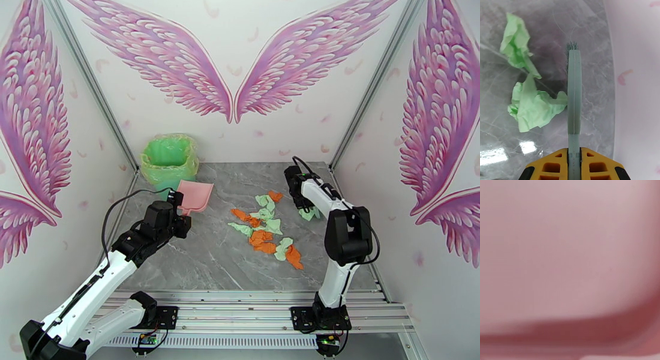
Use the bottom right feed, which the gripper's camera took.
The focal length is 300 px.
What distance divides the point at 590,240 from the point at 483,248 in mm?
43

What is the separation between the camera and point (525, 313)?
4.36 inches

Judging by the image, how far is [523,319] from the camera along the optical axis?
11.0 centimetres

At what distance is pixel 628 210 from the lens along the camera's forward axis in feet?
0.41

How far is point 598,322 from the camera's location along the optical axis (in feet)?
0.38

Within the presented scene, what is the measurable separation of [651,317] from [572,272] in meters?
0.04

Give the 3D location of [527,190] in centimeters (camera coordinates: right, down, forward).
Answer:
(-1.7, -3.4, 12.1)

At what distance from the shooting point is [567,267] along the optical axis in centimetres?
11.7

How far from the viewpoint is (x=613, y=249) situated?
0.12m

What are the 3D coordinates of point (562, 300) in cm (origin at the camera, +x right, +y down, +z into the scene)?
(-0.3, 1.2, 11.4)

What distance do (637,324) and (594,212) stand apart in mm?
49

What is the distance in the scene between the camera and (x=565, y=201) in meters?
0.12

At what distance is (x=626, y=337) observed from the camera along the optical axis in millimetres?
114

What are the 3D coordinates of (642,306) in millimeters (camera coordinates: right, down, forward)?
(30, 14, 118)

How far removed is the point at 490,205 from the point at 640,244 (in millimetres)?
64

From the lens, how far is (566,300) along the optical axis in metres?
0.11

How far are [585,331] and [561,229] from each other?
4.1 cm

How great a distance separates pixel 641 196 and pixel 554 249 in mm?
48
